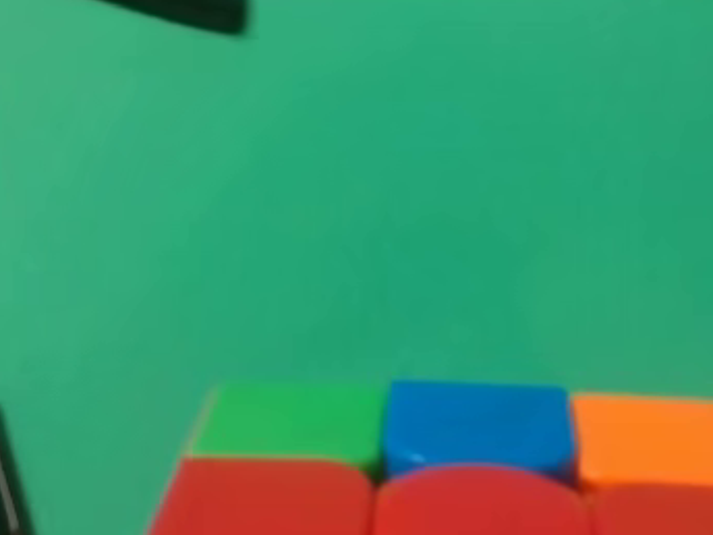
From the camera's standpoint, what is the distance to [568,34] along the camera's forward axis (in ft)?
1.443

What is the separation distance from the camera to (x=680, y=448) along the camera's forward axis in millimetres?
109

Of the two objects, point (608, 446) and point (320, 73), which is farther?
point (320, 73)

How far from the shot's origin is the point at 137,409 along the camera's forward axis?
1.651 ft

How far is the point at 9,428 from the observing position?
53.9 centimetres

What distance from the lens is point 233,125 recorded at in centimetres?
51.6

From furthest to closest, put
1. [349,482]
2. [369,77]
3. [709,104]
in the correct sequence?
[369,77] → [709,104] → [349,482]

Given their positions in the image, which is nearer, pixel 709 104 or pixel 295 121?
pixel 709 104

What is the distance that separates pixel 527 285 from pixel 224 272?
0.434 ft

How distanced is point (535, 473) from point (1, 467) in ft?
1.521

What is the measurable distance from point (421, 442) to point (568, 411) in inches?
0.59

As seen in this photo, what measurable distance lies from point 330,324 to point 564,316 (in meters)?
0.094

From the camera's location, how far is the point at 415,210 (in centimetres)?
45.6

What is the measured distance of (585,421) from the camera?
0.115 meters

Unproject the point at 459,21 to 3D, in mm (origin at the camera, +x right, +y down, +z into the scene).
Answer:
(38, -90, 467)

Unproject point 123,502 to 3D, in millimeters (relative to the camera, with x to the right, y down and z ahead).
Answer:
(-90, 91, 494)

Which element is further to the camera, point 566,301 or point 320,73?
point 320,73

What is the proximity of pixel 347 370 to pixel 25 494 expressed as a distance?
15.8cm

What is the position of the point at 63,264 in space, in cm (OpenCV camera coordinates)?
(-12.4, -0.1, 54.8)

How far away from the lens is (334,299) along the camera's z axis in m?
0.465

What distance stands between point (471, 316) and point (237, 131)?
0.457 ft

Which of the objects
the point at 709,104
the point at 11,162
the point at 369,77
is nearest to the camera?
the point at 709,104

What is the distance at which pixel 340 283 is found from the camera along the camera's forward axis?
46.6 cm
